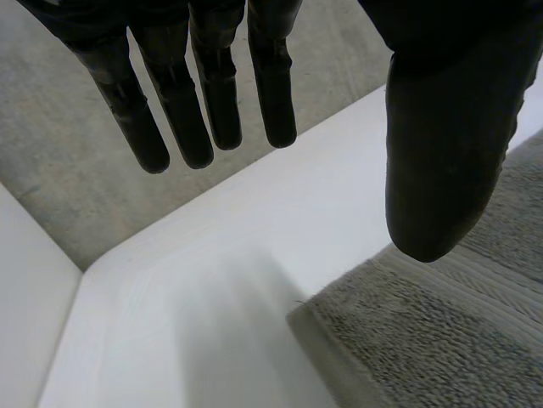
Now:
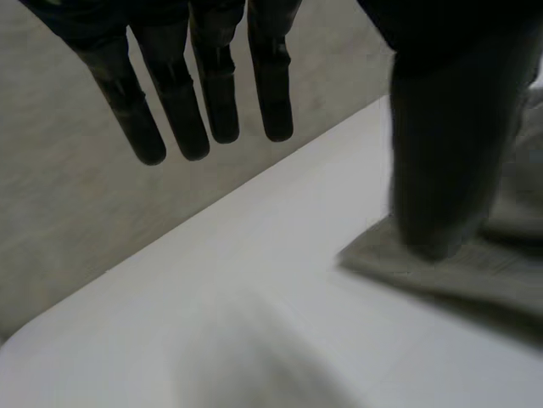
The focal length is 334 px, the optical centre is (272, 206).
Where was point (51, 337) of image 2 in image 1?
[138, 265]
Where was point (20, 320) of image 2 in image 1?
[100, 248]
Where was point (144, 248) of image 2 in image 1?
[229, 178]
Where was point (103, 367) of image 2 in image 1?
[219, 299]
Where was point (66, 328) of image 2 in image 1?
[155, 257]
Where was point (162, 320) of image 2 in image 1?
[286, 248]
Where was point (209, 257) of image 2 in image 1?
[327, 181]
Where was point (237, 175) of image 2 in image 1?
[334, 99]
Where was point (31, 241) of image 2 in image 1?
[111, 161]
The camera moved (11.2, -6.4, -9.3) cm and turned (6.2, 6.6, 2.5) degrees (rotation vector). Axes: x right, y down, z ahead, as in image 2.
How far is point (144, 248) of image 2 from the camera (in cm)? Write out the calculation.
Match in image 1: (229, 178)
Lens distortion: small
Corrected for the turn = (229, 178) rotated by (-6.2, -6.6, -2.5) degrees = (189, 217)
Parallax in x = 189 - 144 = 45 px
Pixels from centre = 189 - 272 = -83 px
Depth = (focal length * move right - pixels from centre * move ahead) / parallax = (334 * 11.2 - (-83) * (-9.3)) / 45 = (3740.8 - 771.9) / 45 = 2968.9 / 45 = 66.0 cm
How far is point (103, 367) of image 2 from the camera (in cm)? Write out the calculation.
Match in image 1: (219, 299)
Lens distortion: small
Corrected for the turn = (219, 299) rotated by (-6.2, -6.6, -2.5) degrees = (181, 346)
Parallax in x = 181 - 103 = 78 px
Pixels from centre = 181 - 272 = -91 px
Depth = (focal length * move right - pixels from centre * move ahead) / parallax = (334 * 11.2 - (-91) * (-9.3)) / 78 = (3740.8 - 846.3) / 78 = 2894.5 / 78 = 37.1 cm
